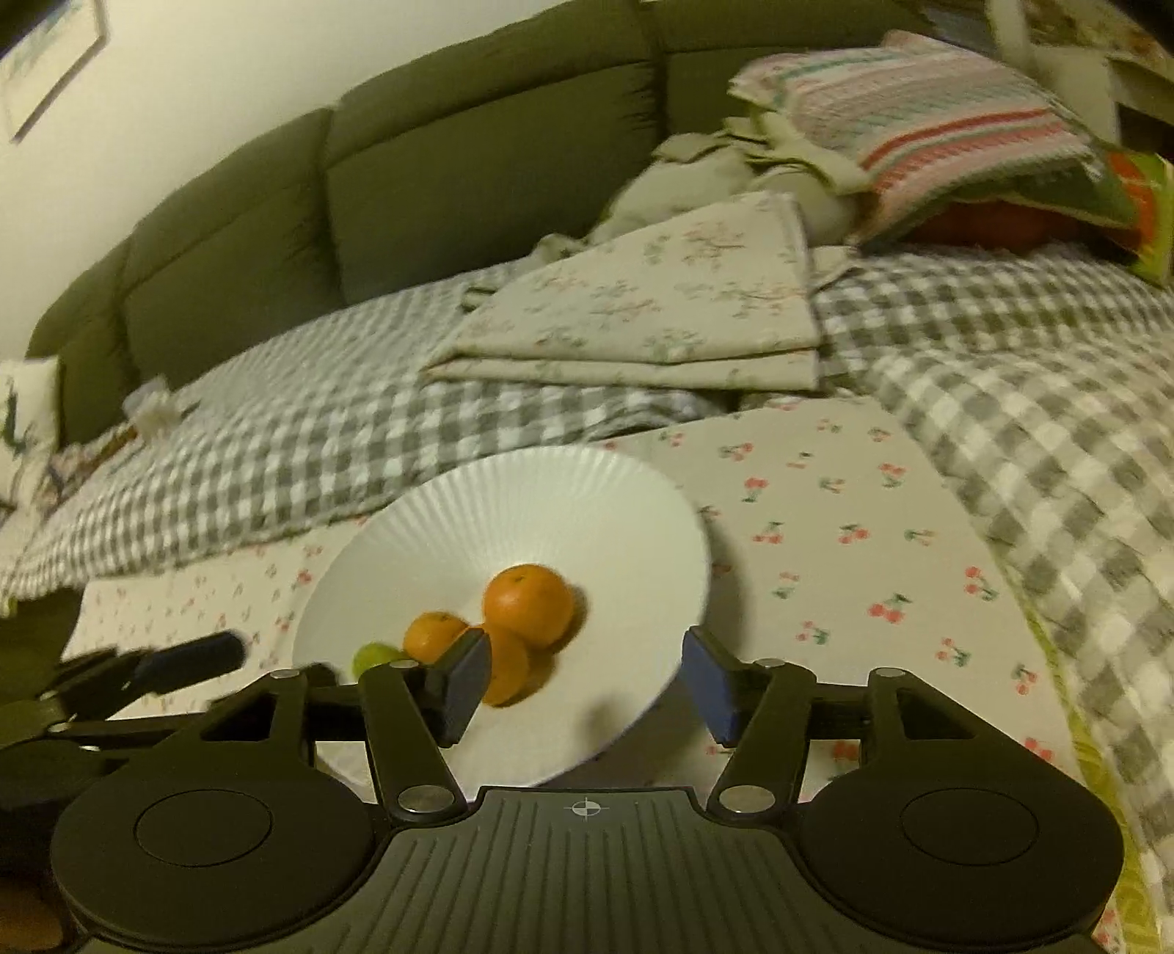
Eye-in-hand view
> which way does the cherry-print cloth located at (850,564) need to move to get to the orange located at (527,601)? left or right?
left
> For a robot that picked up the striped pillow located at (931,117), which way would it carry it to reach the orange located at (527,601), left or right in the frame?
left
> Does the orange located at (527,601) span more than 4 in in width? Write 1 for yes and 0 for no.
0
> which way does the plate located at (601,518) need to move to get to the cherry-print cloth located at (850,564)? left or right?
right
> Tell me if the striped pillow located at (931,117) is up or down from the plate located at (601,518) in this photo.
up
